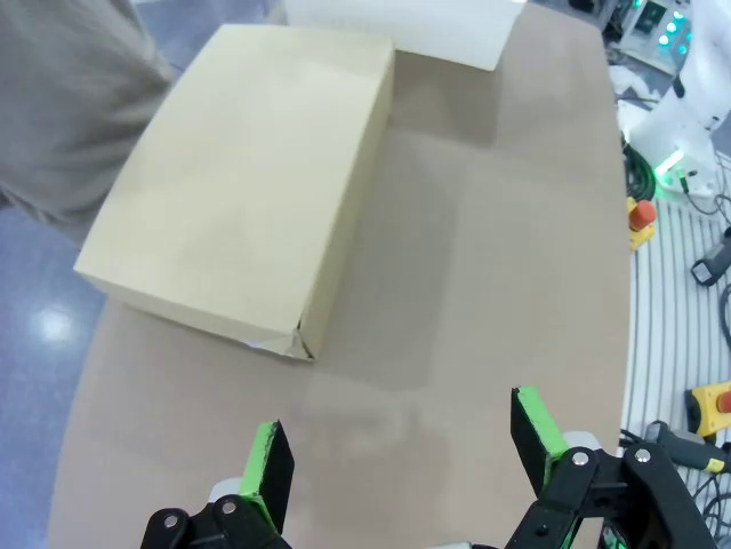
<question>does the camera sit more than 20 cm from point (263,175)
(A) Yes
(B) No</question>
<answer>A</answer>
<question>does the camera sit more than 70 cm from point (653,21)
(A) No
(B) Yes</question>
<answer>B</answer>
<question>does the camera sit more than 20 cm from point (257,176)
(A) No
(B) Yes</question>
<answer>B</answer>
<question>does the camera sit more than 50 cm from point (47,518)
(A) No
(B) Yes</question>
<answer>B</answer>
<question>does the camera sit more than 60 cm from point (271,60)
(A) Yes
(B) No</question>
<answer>B</answer>
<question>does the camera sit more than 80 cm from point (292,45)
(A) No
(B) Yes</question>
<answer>A</answer>
